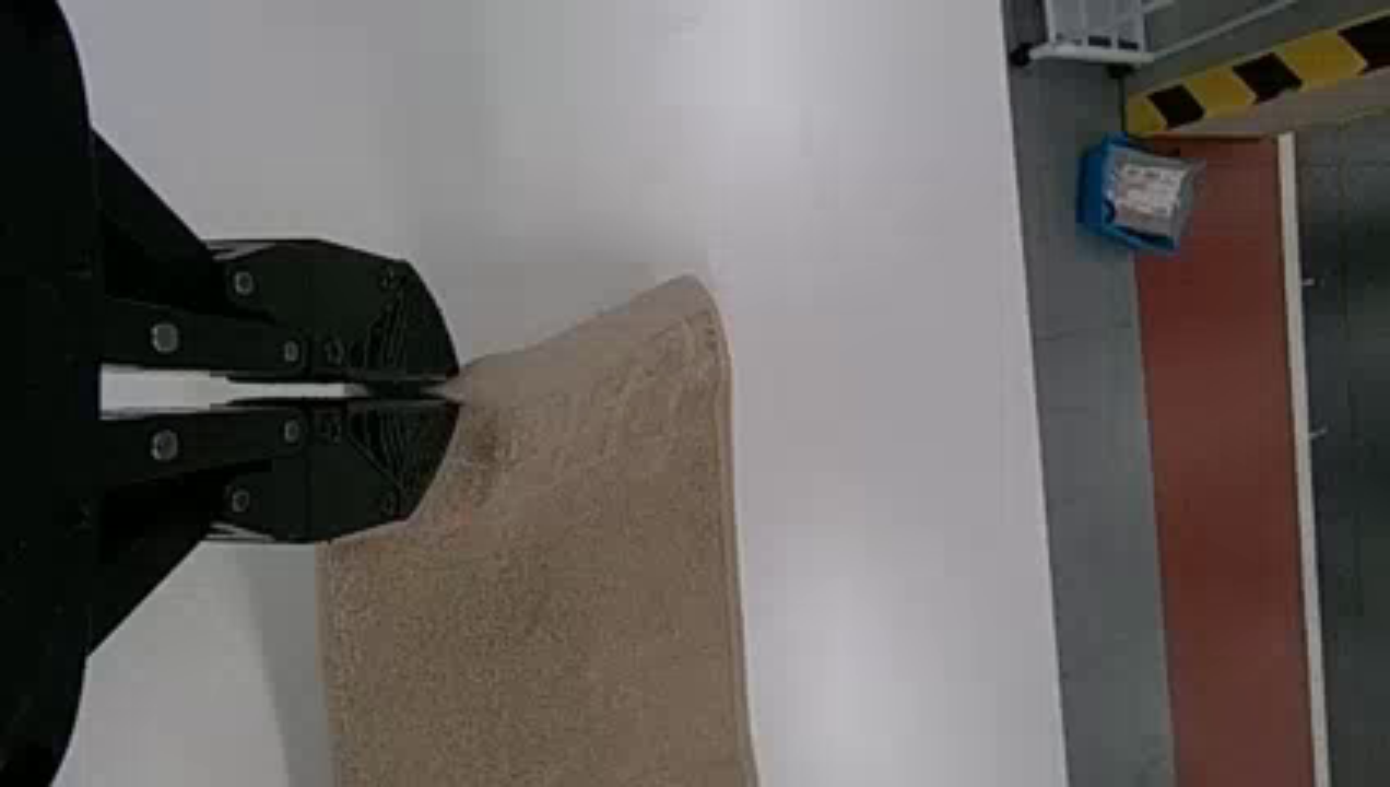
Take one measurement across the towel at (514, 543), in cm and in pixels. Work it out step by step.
Actual span ≈ 16.6 cm
Endpoints: (319, 556), (731, 530)
Apparent span = √((731 - 319)² + (556 - 530)²) = 413 px
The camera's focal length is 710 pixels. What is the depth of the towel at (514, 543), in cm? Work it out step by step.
Depth = focal length × actual span / apparent span = 710 × 16.6 / 413 = 28.5 cm
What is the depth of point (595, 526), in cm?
28.8
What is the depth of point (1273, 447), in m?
2.290
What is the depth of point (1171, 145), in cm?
197.7
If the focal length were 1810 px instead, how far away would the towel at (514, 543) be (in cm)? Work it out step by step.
Depth = focal length × actual span / apparent span = 1810 × 16.6 / 413 = 72.8 cm
